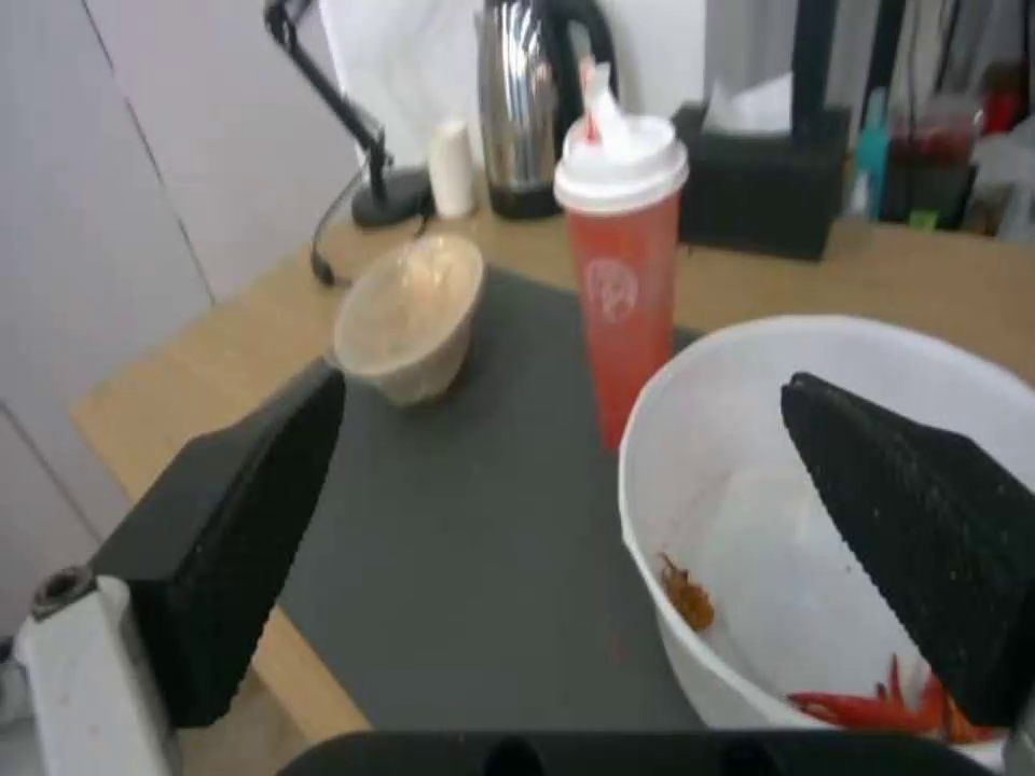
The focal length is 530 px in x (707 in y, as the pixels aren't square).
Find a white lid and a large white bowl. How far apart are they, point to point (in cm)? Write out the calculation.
White lid: at (598, 181), depth ≈ 37.4 cm
Large white bowl: at (717, 494), depth ≈ 42.3 cm
Difference across the image ≈ 20.4 cm
Depth difference = 42.3 - 37.4 = 4.9 cm
Distance = sqrt(difference across the image^2 + depth difference^2) = sqrt(20.4^2 + 4.9^2) = 21.0 cm
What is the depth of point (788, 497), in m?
0.409
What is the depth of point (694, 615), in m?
0.350
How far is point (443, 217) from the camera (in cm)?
88.2
